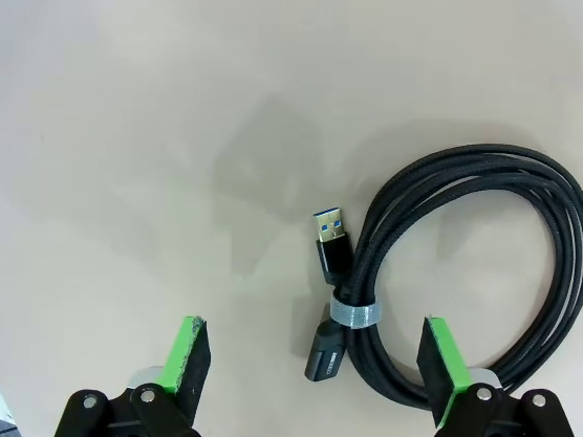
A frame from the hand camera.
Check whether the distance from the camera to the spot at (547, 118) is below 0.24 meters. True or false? true
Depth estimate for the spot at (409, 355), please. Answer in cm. approximately 18.8 centimeters
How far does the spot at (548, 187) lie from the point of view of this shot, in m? approximately 0.147 meters
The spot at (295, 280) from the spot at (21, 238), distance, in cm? approximately 14.6 centimeters
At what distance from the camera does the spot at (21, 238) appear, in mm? approximately 165 millimeters
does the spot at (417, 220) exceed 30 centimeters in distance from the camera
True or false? false
